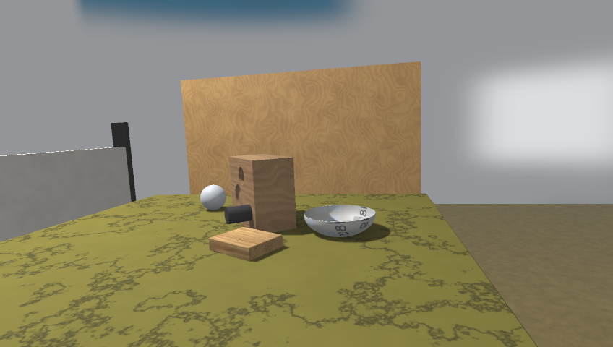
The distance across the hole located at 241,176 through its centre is 3.4 cm.
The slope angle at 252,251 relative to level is 90°.
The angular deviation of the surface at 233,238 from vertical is 90°.
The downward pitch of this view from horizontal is 7°.
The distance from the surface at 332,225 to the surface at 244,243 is 13.4 cm.
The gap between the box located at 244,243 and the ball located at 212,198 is 22.0 cm.
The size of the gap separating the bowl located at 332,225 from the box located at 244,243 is 5.6 cm.
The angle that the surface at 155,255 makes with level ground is 0°.
